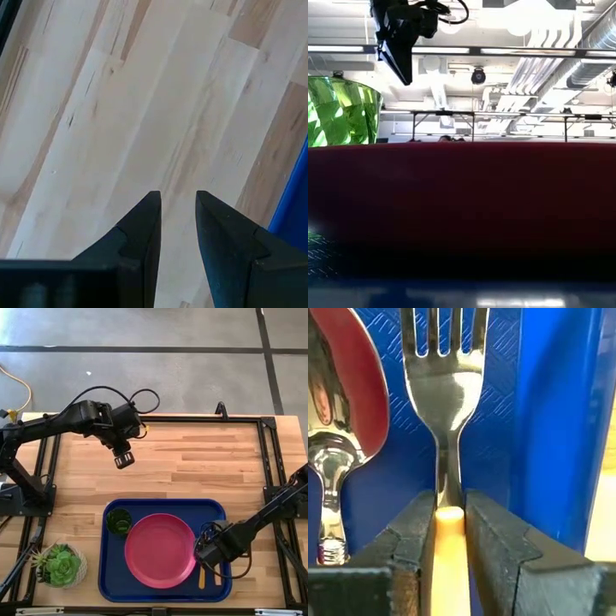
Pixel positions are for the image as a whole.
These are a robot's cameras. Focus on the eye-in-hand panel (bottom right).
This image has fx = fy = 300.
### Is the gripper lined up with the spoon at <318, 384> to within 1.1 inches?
no

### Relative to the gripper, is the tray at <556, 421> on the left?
no

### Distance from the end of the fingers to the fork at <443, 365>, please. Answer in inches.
Around 2 inches, I'd say.

